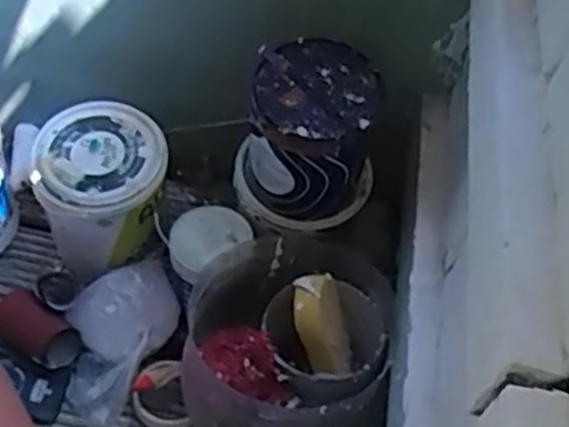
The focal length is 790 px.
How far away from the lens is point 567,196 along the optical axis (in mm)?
581

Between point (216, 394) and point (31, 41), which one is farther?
point (31, 41)

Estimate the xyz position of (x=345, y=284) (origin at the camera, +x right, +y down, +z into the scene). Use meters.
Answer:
(0.073, 0.085, 0.958)

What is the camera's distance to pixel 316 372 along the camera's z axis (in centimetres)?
88.1

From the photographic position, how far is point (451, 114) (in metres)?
1.02

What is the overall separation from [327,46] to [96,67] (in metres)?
0.35

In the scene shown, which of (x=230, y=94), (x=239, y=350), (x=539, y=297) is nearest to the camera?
(x=539, y=297)

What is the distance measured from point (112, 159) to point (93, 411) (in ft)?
1.05

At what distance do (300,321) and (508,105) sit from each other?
0.36 m

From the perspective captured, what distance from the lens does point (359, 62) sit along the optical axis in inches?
35.45

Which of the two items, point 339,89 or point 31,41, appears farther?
point 31,41

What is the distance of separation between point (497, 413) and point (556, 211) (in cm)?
16.3

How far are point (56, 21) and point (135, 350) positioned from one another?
45.1cm

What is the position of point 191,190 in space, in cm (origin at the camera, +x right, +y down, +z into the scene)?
(-14.3, -3.6, 121.1)

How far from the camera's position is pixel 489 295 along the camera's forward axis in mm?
598

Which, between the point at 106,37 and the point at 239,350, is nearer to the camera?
the point at 239,350

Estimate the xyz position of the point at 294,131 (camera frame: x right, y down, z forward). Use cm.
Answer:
(1.1, -8.8, 85.6)

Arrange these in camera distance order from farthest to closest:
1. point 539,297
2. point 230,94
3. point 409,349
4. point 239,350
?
point 230,94
point 239,350
point 409,349
point 539,297

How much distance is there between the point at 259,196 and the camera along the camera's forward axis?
3.277 ft

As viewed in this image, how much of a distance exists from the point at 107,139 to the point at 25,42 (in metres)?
0.20

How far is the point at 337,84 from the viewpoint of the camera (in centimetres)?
89.1

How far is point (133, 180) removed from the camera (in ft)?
3.29

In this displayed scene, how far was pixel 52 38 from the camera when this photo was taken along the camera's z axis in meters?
1.07
